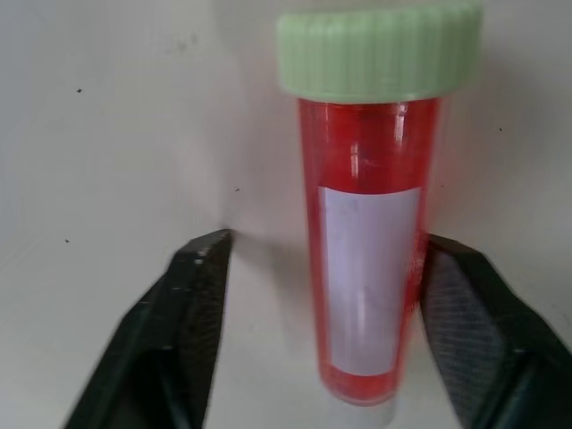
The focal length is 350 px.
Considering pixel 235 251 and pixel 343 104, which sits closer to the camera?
pixel 343 104

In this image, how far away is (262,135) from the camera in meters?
0.09

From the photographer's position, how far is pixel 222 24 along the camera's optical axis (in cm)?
7.7

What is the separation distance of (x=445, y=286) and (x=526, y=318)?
21 millimetres

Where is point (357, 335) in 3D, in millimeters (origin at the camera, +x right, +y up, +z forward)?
(18, -30, 88)

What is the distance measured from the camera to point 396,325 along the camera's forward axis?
86 millimetres

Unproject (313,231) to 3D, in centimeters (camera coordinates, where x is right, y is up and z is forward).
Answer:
(0.6, -0.3, 8.2)

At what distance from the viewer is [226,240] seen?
0.10 meters

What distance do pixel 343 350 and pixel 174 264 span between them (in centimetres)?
4.9

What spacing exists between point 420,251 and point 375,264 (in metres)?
0.02

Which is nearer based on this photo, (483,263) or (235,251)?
(483,263)

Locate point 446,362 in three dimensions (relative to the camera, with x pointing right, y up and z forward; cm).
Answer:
(3.8, -3.5, 8.3)

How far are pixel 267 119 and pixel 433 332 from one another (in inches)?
2.75

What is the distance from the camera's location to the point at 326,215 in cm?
7.5

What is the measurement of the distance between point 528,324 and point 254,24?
0.08 m

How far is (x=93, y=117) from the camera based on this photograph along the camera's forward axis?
8.9 cm

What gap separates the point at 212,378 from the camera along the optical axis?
0.08 metres

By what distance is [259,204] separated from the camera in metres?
0.10

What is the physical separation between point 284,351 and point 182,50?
9.8 cm

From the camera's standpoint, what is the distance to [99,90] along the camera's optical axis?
8.6 centimetres

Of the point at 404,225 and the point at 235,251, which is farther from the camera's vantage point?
the point at 235,251
